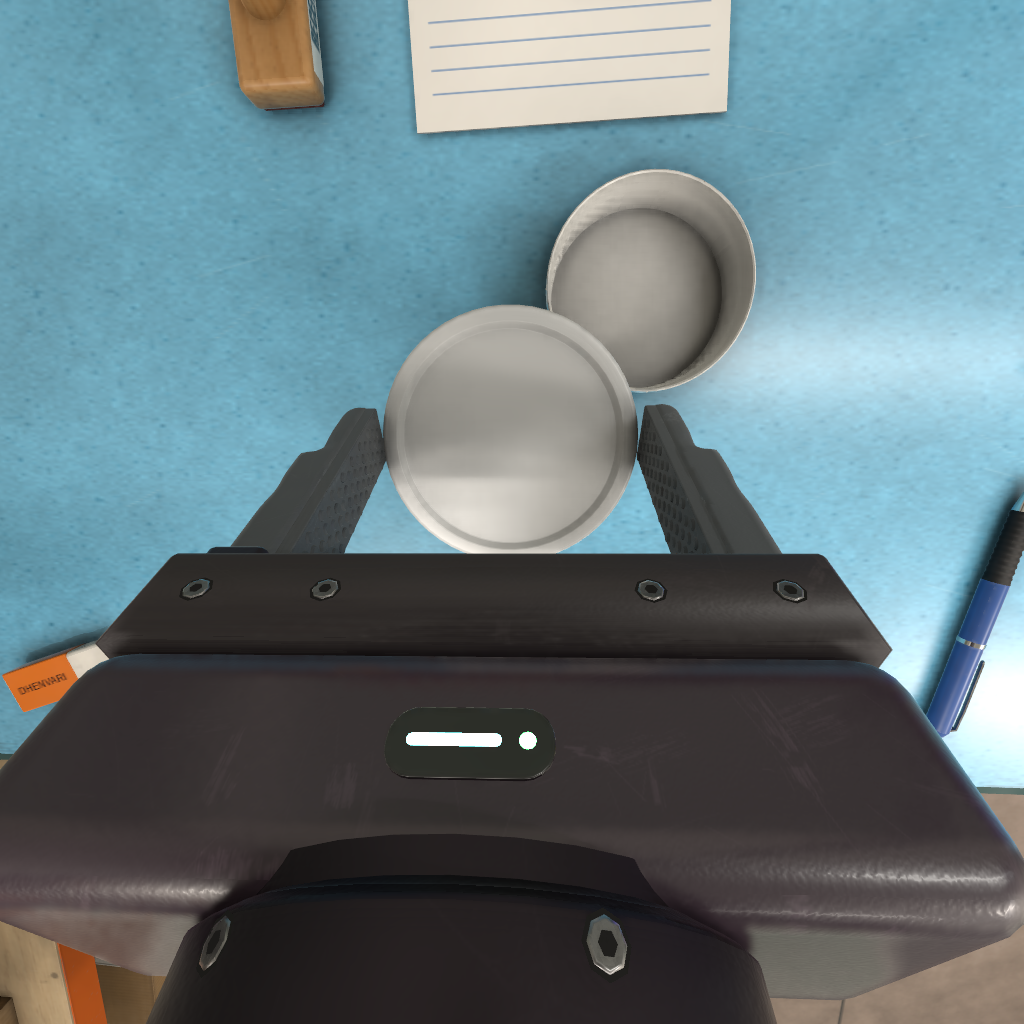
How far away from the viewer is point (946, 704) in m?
0.229

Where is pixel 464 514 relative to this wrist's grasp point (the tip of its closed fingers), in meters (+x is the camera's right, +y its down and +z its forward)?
(-0.016, 0.028, 0.006)

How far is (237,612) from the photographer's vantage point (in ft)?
0.231

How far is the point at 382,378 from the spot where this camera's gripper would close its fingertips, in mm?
89

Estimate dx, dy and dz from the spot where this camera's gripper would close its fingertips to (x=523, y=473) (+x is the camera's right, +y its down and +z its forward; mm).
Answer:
(5, 14, 1)

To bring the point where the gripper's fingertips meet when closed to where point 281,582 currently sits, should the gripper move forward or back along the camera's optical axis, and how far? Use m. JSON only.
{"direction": "back", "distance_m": 0.087}

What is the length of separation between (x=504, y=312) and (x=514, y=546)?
3.07 inches

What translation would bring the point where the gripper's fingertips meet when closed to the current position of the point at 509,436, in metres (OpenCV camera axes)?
(0.000, 0.002, -0.002)

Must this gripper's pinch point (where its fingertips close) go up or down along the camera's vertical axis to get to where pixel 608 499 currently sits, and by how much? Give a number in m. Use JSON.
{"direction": "down", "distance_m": 0.023}

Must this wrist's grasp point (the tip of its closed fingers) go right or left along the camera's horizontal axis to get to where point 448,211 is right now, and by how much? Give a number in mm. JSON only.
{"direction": "left", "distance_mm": 27}

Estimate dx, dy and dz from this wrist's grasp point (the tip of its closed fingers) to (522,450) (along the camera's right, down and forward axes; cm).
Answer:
(0.4, 0.6, -0.1)

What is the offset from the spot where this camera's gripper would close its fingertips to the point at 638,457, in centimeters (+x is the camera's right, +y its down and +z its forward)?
(4.4, 0.9, -0.2)

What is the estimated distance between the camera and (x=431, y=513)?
0.546 ft

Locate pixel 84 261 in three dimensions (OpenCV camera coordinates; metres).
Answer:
(-0.194, -0.113, 0.213)

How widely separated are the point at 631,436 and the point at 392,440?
80 mm

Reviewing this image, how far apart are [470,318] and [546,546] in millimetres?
80

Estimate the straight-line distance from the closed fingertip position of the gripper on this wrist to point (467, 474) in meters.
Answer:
0.021

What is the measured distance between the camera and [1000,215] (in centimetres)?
19.7

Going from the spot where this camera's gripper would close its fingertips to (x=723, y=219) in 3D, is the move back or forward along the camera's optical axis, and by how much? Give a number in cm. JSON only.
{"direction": "forward", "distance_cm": 2.1}

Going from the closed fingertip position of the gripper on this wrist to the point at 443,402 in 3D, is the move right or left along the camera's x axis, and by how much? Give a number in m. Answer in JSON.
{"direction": "left", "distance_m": 0.022}
